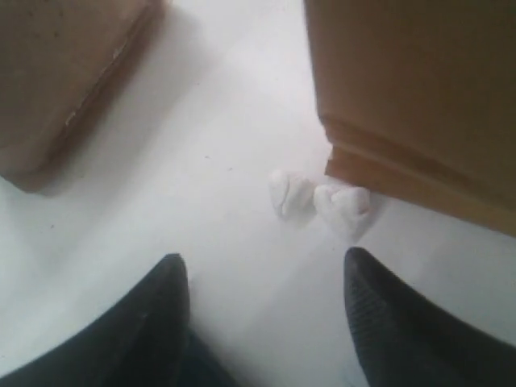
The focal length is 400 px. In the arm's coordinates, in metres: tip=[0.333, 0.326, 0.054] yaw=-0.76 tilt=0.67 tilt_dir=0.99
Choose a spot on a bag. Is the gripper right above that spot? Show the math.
Bag: pixel (420, 97)
Spot straight below the gripper: (273, 291)
Error right in the image ≈ 0.038 m
Error up in the image ≈ 0.039 m
Image right, in the arm's axes = (cos(yaw), sin(yaw)) = (cos(-0.76), sin(-0.76)) = (0.725, -0.689)
Image up, in the arm's axes = (-sin(yaw), cos(yaw)) = (0.689, 0.725)
Move = error right × image right + error up × image up = 0.038 × (0.725, -0.689) + 0.039 × (0.689, 0.725) = (0.054, 0.002) m
Target = tip + move = (0.333, 0.326) + (0.054, 0.002) = (0.387, 0.328) m
Distance to move = √(0.054² + 0.002²) = 0.054 m
Lined up (within 0.02 m)? 0.054 ≥ 0.02, so no
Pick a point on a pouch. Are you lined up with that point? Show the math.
Pouch: pixel (64, 80)
Spot straight below the gripper: (273, 291)
Error right in the image ≈ -0.093 m
Error up in the image ≈ 0.091 m
Image right, in the arm's axes = (cos(yaw), sin(yaw)) = (cos(-0.76), sin(-0.76)) = (0.725, -0.689)
Image up, in the arm's axes = (-sin(yaw), cos(yaw)) = (0.689, 0.725)
Move = error right × image right + error up × image up = -0.093 × (0.725, -0.689) + 0.091 × (0.689, 0.725) = (-0.005, 0.130) m
Target = tip + move = (0.333, 0.326) + (-0.005, 0.130) = (0.328, 0.456) m
Distance to move = √((-0.005)² + 0.130²) = 0.130 m
Lined up (within 0.02 m)? 0.130 ≥ 0.02, so no
